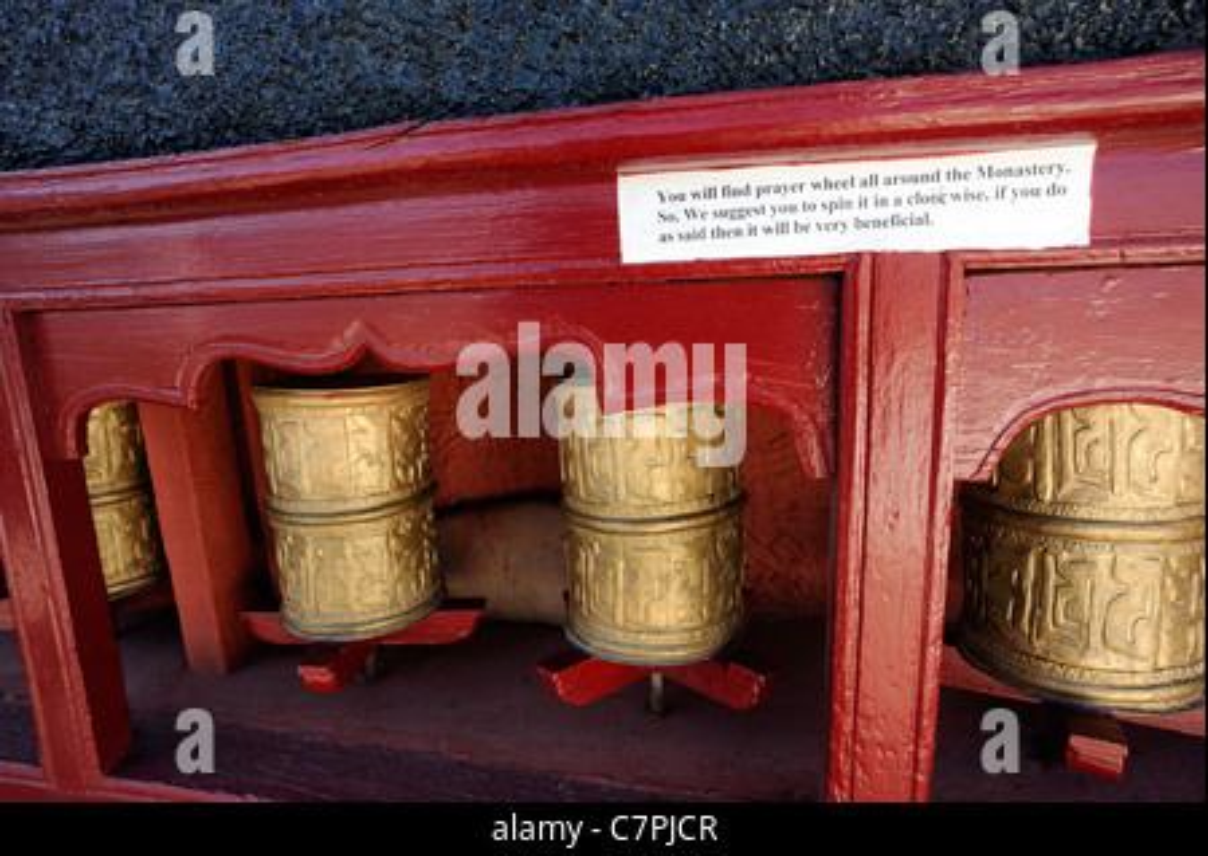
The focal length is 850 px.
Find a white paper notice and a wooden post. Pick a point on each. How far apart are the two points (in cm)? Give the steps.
White paper notice: at (860, 207), depth ≈ 43.8 cm
Wooden post: at (892, 527), depth ≈ 46.7 cm
Difference in the image plane ≈ 17.0 cm
Depth difference = 46.7 − 43.8 = 2.9 cm
Distance = √(difference in the image plane² + depth difference²) = √(17.0² + 2.9²) = 17.2 cm
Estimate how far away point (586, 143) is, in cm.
44.8
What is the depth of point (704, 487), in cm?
60.7
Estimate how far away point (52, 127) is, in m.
0.575
